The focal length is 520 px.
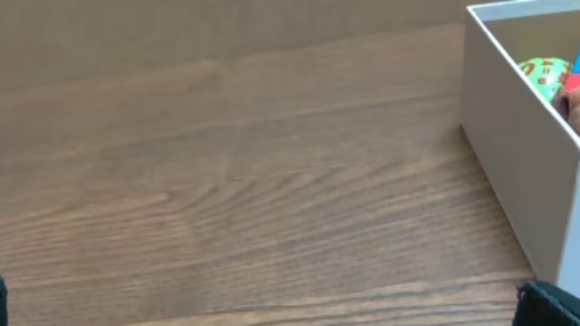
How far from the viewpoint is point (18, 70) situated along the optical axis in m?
0.60

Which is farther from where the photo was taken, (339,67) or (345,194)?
(339,67)

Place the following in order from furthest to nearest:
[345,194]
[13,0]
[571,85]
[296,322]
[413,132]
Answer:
[13,0]
[413,132]
[345,194]
[571,85]
[296,322]

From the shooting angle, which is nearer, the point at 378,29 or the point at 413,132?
the point at 413,132

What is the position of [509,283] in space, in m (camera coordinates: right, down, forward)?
(0.124, 0.067, 0.304)

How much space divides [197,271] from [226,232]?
37 mm

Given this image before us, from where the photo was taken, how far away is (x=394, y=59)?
0.55m

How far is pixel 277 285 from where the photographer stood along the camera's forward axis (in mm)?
323

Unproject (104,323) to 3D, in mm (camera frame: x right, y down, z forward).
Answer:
(-112, 96, 314)

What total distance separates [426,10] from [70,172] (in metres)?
0.43

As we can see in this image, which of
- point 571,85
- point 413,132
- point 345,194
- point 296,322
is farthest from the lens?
point 413,132

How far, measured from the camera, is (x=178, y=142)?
469 mm

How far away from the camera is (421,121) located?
0.45m

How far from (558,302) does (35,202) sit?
0.42 meters

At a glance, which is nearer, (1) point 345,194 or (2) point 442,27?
(1) point 345,194

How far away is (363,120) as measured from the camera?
45.9 centimetres

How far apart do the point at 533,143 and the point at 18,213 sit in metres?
0.38

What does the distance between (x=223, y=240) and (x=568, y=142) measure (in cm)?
21.9

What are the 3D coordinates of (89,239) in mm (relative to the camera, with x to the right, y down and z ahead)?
(-147, 56, 378)

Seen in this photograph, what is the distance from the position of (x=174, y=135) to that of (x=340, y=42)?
239mm

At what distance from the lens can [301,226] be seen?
362 millimetres

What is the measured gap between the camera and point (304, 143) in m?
0.44

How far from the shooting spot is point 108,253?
36.3 cm
